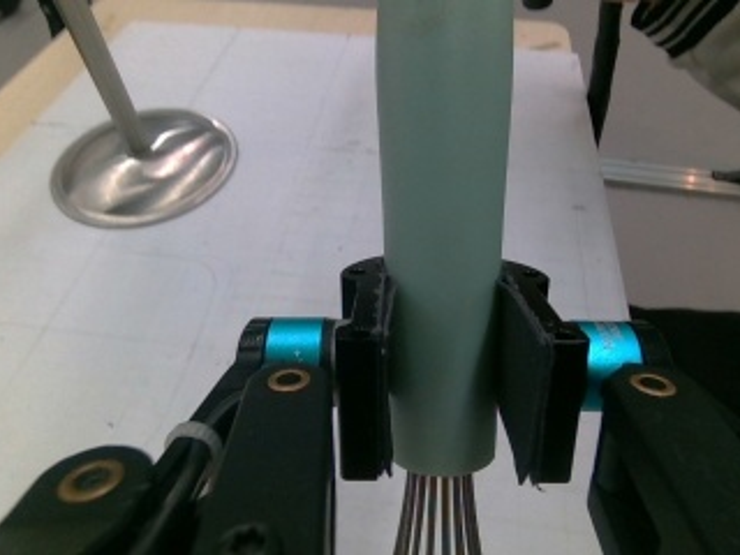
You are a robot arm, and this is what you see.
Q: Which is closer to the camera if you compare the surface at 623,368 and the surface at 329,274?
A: The surface at 623,368.
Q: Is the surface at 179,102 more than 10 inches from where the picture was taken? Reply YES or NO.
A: YES.
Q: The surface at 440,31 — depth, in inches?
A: 3.2 inches.
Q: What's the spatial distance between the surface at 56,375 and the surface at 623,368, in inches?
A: 13.1 inches.
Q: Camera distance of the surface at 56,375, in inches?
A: 12.3 inches.
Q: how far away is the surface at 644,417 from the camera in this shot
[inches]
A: 2.4 inches.
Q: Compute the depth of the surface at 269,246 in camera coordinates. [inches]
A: 14.6 inches.
